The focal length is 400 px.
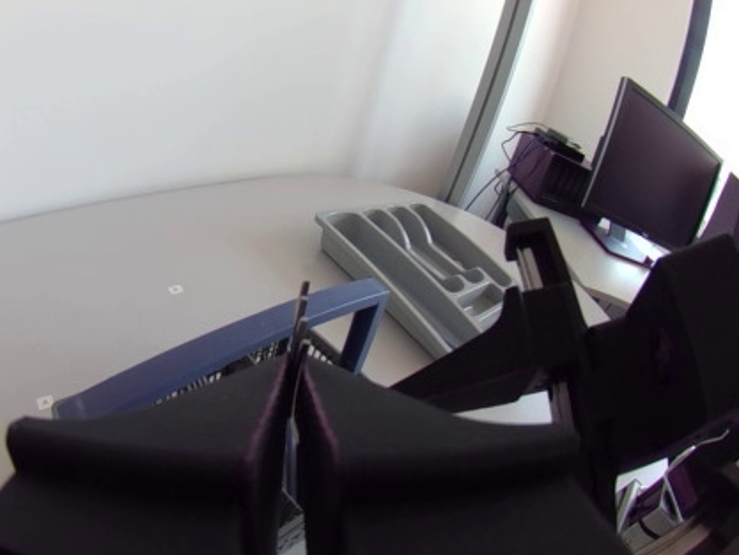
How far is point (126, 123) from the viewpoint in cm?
54.3

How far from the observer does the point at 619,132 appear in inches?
40.03

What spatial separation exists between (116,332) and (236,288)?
0.180 meters

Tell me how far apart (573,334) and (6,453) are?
43.0cm

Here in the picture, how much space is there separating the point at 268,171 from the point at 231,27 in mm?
341

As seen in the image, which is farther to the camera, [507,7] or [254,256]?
[507,7]

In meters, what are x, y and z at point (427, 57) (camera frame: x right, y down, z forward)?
(0.189, -0.611, 1.011)

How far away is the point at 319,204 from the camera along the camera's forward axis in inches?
31.69

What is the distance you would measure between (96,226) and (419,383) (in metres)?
0.599

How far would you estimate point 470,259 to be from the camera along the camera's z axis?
0.758 meters

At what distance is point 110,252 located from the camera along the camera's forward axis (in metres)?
0.490

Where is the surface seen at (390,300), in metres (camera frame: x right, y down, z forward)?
(0.030, 0.032, 0.565)

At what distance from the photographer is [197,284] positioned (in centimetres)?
50.3

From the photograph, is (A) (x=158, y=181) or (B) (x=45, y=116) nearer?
(B) (x=45, y=116)

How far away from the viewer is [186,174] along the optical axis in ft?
2.284

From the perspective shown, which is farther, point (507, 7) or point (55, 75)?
point (507, 7)

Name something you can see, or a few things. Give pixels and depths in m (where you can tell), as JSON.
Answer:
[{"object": "grey organizer", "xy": [424, 270]}, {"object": "table", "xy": [9, 288], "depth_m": 0.363}]

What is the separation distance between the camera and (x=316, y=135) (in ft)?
2.922
